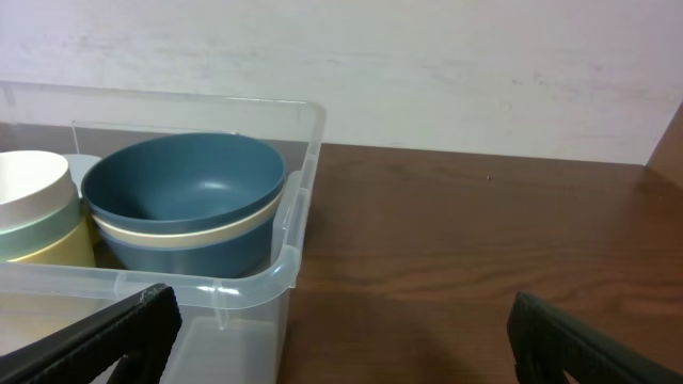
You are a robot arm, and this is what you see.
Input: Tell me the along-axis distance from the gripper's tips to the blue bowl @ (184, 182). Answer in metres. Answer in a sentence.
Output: In the pointing direction, the distance still to close between the jaws and the blue bowl @ (184, 182) is 0.274 metres.
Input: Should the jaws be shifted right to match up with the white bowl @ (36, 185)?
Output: No
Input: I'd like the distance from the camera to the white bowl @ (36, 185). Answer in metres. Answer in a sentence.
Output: The distance between the lens and the white bowl @ (36, 185) is 0.225 metres.
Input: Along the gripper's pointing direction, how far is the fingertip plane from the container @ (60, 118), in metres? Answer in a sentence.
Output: The gripper's remaining advance to be level with the container @ (60, 118) is 0.282 metres.
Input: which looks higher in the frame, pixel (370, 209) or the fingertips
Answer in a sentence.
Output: Pixel (370, 209) is higher in the frame.
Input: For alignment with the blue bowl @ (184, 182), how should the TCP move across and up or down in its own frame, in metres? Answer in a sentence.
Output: To center the blue bowl @ (184, 182) on the tool axis, the gripper moves 0.171 metres to the left and 0.078 metres down.
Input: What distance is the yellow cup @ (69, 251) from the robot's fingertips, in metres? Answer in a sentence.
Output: The distance separating the yellow cup @ (69, 251) from the fingertips is 0.249 metres.
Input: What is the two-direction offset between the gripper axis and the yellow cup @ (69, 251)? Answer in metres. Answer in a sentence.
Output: To center the yellow cup @ (69, 251) on the tool axis, the gripper moves 0.196 metres to the left and 0.073 metres down.
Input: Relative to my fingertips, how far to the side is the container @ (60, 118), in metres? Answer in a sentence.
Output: Lining my fingers up with the container @ (60, 118) takes a sideways move of 0.292 metres to the left.
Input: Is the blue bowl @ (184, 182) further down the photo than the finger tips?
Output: No.
